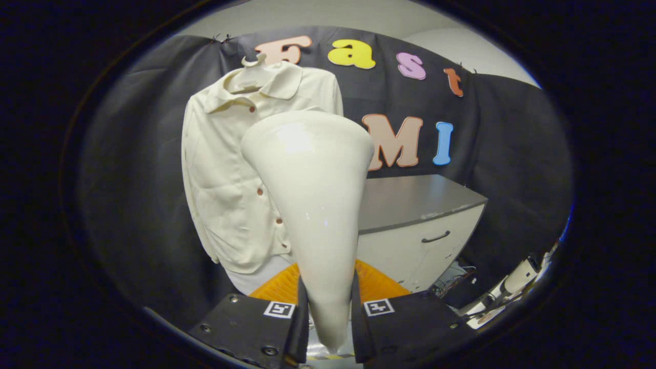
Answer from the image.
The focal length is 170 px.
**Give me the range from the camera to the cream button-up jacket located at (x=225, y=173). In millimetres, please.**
300 millimetres.

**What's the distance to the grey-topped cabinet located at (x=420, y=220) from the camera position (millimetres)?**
Looks like 340 millimetres.

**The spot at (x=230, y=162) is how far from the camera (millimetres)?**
I'd estimate 297 millimetres.

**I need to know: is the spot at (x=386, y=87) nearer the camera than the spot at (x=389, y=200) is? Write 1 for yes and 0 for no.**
0

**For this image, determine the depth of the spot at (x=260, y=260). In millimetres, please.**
Somewhere near 364 millimetres.

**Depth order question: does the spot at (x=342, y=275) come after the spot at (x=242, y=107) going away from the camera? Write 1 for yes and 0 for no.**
0

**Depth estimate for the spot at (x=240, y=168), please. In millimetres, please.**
It's roughly 307 millimetres from the lens.

